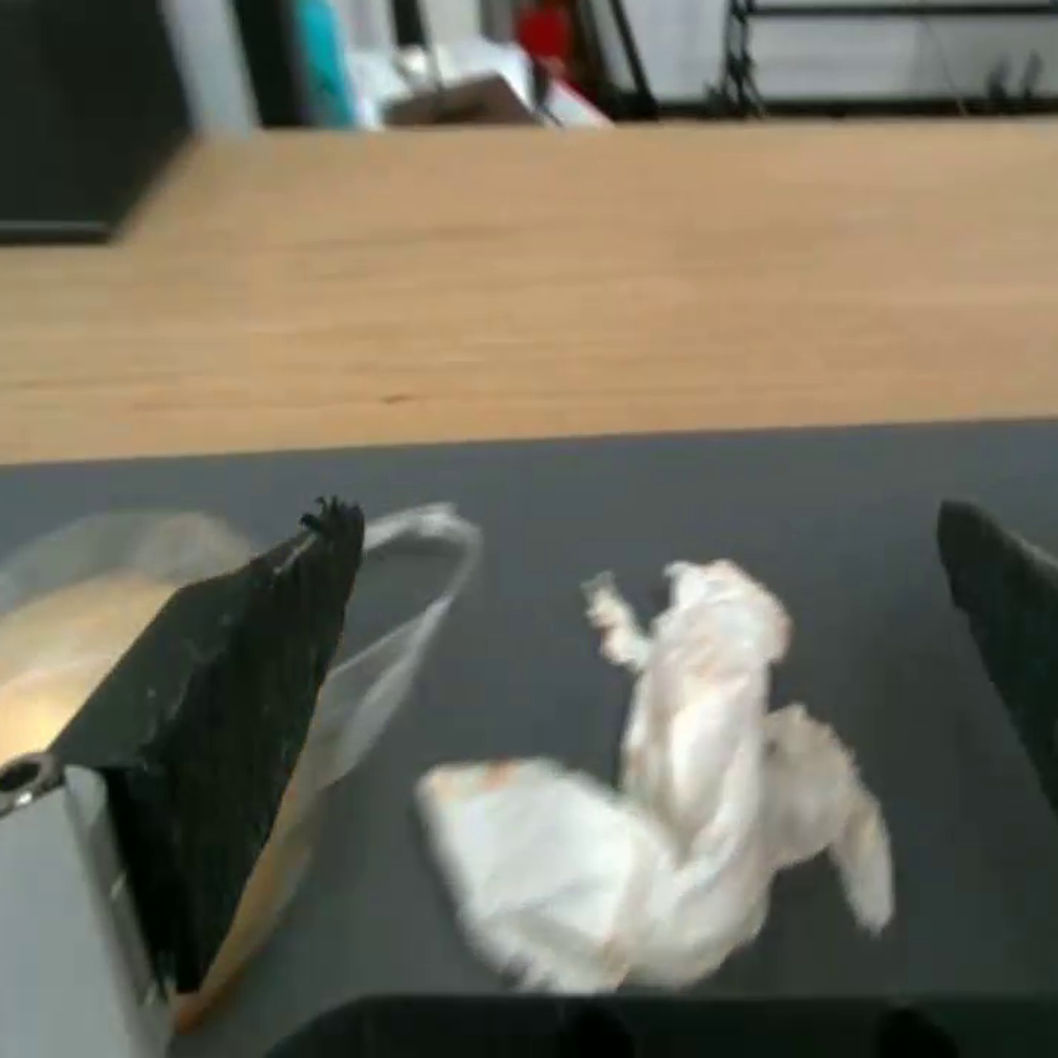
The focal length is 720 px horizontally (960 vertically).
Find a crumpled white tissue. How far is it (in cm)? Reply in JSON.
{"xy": [678, 803], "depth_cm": 15.5}
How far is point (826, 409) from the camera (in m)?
0.291
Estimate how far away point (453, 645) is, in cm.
21.1
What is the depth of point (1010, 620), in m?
0.108
